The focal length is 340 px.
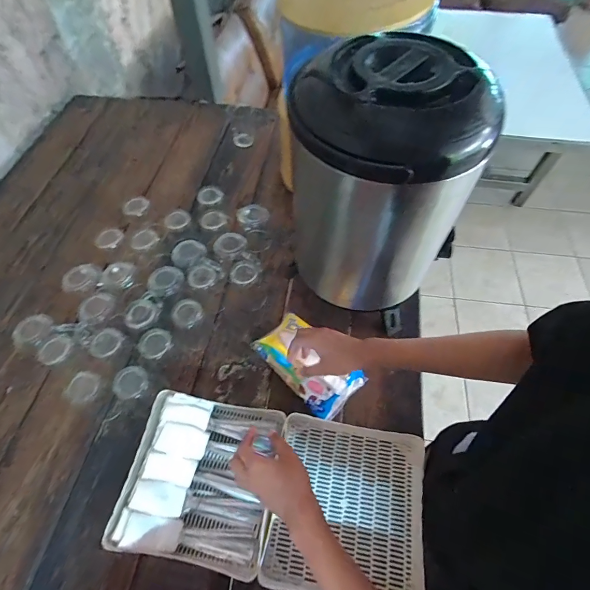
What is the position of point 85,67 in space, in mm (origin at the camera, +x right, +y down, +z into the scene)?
(-677, -737, 1094)

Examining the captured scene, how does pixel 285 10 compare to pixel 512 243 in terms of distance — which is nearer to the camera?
pixel 285 10

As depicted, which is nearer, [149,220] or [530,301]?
[149,220]

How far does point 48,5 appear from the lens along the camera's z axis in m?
0.919

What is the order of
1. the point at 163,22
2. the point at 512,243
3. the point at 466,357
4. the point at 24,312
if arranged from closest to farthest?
the point at 466,357, the point at 24,312, the point at 163,22, the point at 512,243

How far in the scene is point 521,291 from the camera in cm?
157.3

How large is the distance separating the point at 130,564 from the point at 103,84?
141.9 cm

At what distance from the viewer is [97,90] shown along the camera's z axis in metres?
1.184

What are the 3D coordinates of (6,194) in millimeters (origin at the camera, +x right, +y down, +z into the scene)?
(-720, -253, 859)

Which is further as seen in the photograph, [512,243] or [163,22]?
[512,243]

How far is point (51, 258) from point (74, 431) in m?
0.392

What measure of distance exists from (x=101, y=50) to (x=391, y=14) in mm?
1034

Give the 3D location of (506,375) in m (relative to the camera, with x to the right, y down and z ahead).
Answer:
(0.263, 0.100, 0.430)

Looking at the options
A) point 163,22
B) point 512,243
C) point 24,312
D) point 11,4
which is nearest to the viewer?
point 24,312

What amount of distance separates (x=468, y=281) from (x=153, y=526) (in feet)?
5.024

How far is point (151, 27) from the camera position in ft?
4.720

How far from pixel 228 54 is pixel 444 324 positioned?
146.2cm

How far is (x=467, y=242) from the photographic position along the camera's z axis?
5.439 ft

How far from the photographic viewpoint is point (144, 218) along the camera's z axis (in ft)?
2.566

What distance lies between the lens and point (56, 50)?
0.984 m

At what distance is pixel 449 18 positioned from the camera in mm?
1748

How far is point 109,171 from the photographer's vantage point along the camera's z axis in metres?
0.896

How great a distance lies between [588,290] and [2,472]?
205.3 centimetres
